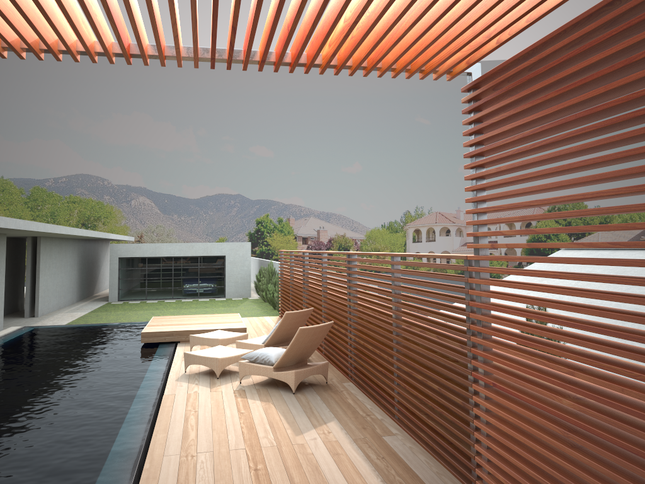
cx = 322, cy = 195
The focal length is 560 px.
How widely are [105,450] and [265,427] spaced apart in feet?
4.96

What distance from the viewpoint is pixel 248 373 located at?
7.40 metres

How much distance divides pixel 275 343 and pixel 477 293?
551cm

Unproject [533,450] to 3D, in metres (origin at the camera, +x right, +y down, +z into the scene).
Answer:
(1.31, 1.59, 3.47)

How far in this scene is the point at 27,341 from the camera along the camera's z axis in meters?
11.2

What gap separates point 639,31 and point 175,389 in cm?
661

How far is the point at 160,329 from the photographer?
10893 mm

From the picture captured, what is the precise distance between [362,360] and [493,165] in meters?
3.91

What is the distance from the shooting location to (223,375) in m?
8.00

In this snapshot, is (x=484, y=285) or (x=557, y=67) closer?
(x=557, y=67)

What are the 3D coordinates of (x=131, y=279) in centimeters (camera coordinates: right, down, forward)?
(-931, 410, 2712)

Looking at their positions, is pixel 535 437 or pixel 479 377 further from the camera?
pixel 479 377

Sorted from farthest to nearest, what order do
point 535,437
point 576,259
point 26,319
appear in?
point 26,319 > point 535,437 > point 576,259

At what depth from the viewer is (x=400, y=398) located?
5616mm

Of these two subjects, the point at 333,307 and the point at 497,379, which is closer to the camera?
the point at 497,379

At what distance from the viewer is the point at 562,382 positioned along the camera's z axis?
10.1 ft

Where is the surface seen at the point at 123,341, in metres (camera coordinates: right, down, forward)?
(-3.94, 2.91, 11.05)

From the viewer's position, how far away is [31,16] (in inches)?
121

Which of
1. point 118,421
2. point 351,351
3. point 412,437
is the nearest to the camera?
point 412,437

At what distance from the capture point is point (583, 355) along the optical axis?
117 inches

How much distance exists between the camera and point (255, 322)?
530 inches

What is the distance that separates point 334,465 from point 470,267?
2.06 meters

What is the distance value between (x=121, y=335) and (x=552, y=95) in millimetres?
10910
